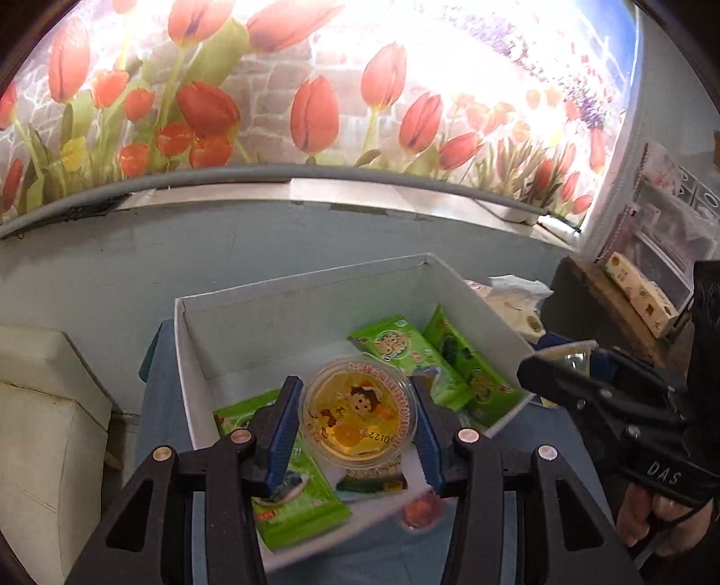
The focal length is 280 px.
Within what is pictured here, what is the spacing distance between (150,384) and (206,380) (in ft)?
0.259

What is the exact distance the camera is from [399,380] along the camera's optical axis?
100mm

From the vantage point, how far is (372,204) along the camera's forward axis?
0.401 metres

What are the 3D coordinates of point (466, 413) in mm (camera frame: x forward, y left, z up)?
(292, -131, -120)

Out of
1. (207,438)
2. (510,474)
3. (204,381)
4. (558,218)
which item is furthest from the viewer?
(558,218)

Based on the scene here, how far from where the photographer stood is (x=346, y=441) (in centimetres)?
10.0

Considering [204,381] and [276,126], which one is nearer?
[204,381]

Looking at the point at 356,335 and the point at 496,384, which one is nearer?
the point at 496,384

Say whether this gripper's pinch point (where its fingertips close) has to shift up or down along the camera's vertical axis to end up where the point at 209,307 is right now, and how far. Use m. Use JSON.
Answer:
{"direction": "up", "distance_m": 0.039}

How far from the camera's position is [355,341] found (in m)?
0.341

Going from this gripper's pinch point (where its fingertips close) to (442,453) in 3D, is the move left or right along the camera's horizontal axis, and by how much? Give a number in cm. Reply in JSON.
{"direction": "right", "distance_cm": 2.6}

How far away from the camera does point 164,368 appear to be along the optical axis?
27.2cm

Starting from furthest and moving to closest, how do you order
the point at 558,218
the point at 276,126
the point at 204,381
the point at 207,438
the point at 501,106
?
the point at 558,218 > the point at 501,106 > the point at 276,126 > the point at 204,381 > the point at 207,438

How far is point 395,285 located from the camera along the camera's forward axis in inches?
13.08

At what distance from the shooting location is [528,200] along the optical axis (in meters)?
0.471

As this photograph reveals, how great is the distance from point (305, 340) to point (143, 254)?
0.308 meters

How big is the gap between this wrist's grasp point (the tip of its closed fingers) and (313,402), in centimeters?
3.1

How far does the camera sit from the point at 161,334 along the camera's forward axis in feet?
1.020

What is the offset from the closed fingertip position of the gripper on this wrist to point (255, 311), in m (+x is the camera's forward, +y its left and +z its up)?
(0.117, 0.093, 0.035)

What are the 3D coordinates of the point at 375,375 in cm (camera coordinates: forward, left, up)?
(10.0, -0.8, -2.4)

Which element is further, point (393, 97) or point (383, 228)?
point (383, 228)

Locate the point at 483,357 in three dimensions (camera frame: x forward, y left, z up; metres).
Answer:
(0.290, -0.146, -0.052)

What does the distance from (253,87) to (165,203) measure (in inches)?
8.06

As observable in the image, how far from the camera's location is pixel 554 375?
10.9 cm

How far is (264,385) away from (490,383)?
0.808 ft

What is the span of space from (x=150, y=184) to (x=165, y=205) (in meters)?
0.067

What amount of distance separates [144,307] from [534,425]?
66.7 cm
